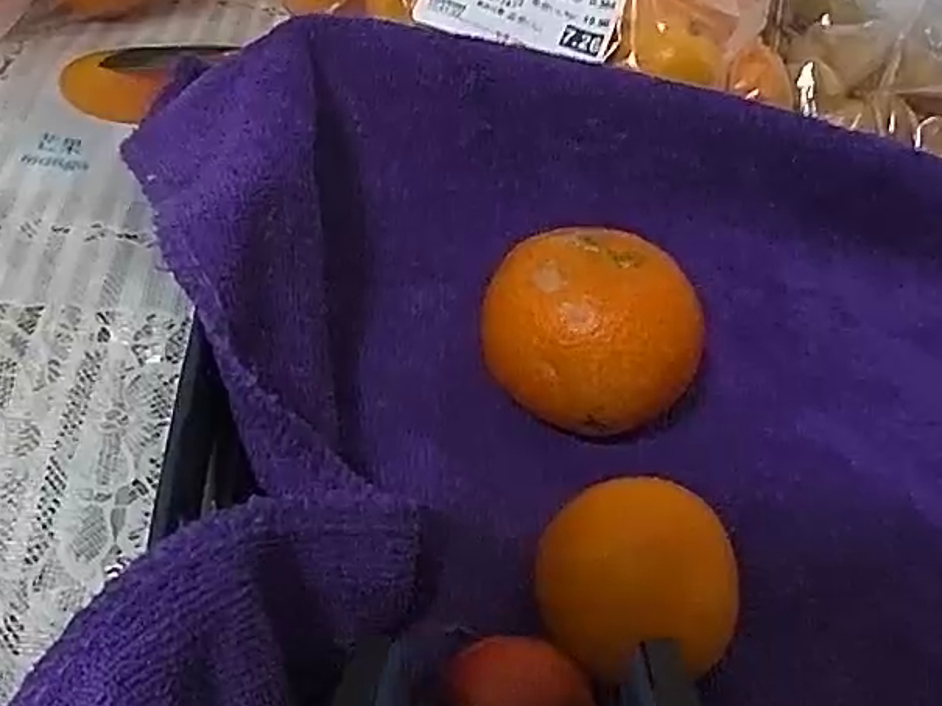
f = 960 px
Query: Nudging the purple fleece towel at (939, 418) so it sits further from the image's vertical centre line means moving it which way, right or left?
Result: right
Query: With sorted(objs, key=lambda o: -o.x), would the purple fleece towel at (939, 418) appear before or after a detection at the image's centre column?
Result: before
